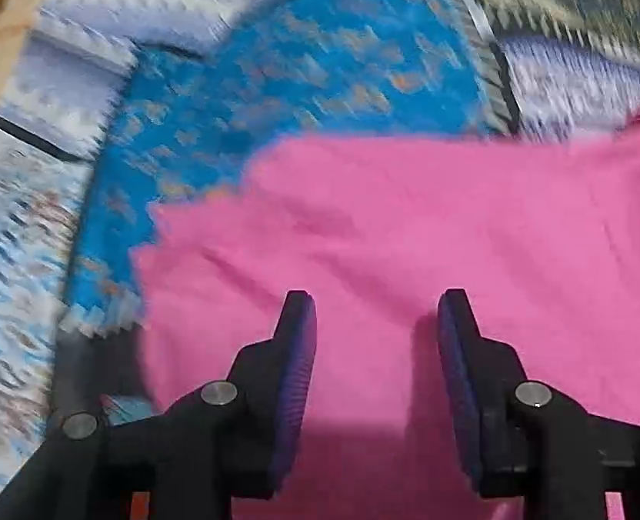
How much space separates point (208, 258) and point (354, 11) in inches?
7.25

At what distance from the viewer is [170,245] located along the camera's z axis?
161 millimetres

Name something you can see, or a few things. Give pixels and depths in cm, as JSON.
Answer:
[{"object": "pink cloth", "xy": [455, 228], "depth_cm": 15.1}, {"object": "patchwork bedspread", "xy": [364, 59], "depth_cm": 22.4}]

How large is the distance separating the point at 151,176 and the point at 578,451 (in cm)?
21.0

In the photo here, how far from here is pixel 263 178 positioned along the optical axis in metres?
0.166

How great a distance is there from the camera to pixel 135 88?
12.07 inches

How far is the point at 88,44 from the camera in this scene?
0.886 ft

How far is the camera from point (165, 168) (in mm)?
226

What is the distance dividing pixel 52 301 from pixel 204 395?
156 mm

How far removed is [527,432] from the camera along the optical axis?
0.234ft

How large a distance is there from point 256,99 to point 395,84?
0.087m

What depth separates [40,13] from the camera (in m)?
0.242

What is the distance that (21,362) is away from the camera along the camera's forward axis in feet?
0.604

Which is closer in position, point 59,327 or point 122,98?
point 59,327

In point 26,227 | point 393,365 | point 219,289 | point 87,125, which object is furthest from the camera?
point 87,125

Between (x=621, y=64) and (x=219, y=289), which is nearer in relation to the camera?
(x=219, y=289)

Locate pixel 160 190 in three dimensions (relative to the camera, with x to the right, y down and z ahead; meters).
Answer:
(-0.074, -0.030, 0.207)

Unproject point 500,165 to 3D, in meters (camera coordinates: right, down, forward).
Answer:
(0.067, -0.034, 0.163)
